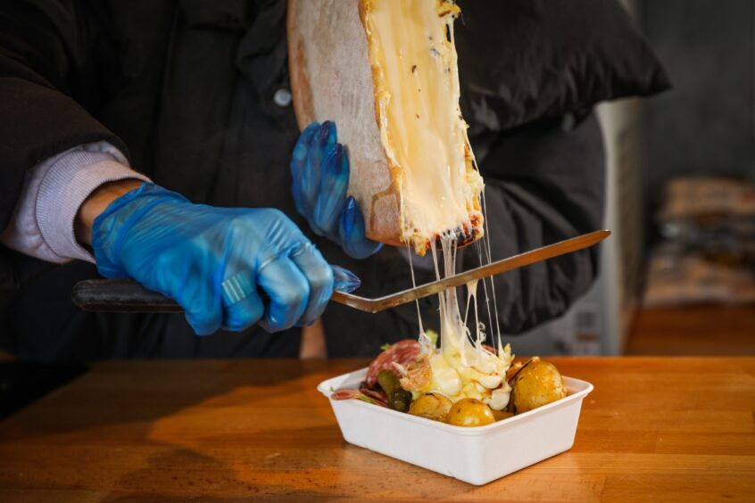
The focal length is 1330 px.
sensor-to-salami slice at x=391, y=358 distance - 95 cm
sensor-to-baby potato at x=536, y=386 distance - 88 cm
sensor-to-point x=524, y=226 distance - 109 cm
sensor-to-knife at x=156, y=301 distance - 85 cm
sensor-to-blue nitrile glove at x=217, y=260 distance - 84 cm
sensor-to-jacket sleeve at x=542, y=215 distance - 113 cm
the white paper food tray at x=459, y=441 distance from lens - 85 cm
sensor-to-point x=423, y=23 distance - 92 cm
